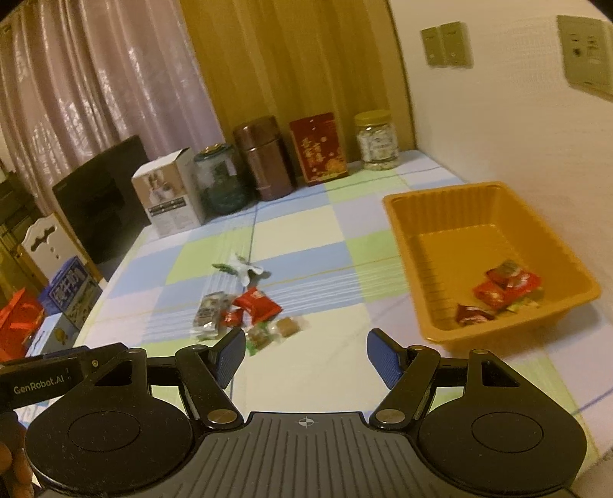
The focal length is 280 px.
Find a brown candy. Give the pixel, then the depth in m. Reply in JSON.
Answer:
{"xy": [287, 326], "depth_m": 0.345}

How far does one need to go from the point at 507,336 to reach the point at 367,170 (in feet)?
1.744

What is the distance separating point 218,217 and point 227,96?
0.313 metres

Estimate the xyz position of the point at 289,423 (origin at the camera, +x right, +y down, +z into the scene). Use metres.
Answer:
(-0.003, 0.034, 0.056)

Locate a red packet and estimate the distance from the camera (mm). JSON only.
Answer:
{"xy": [257, 305], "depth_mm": 374}

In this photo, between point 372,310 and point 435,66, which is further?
point 435,66

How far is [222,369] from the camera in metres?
0.098

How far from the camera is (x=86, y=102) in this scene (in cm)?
111.6

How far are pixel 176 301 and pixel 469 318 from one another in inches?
17.41

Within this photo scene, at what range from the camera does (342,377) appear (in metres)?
0.277

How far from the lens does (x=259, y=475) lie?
0.041m

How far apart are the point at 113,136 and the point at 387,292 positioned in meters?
1.728

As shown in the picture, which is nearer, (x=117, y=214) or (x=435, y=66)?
(x=435, y=66)

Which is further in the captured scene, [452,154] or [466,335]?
[452,154]

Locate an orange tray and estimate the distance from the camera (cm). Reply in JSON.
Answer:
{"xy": [429, 208], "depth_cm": 40.2}

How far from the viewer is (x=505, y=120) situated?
1.060 feet

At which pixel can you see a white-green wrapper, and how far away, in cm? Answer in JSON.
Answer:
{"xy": [241, 269], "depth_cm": 45.2}

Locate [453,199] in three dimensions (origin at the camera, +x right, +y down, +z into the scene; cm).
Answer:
(22.8, -10.2, 38.9)

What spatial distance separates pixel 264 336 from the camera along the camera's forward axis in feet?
1.113

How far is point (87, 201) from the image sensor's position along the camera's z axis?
0.785m

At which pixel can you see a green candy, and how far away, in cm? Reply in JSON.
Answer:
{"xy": [257, 336], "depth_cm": 33.6}

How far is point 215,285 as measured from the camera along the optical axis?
46.8 cm
